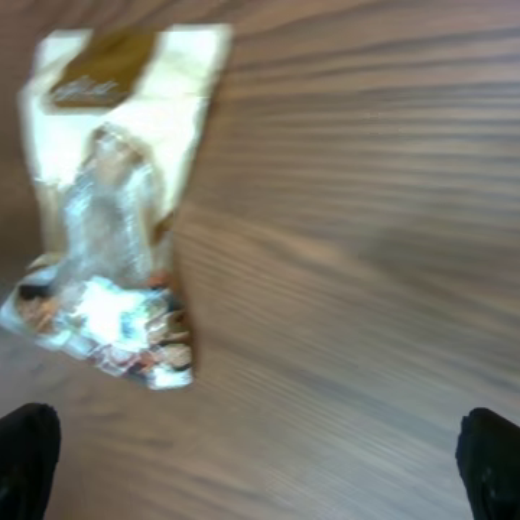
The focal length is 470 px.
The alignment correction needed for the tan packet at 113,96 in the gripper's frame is 8.6 cm left and 4.4 cm up.
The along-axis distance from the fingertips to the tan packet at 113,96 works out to 20.9 cm.
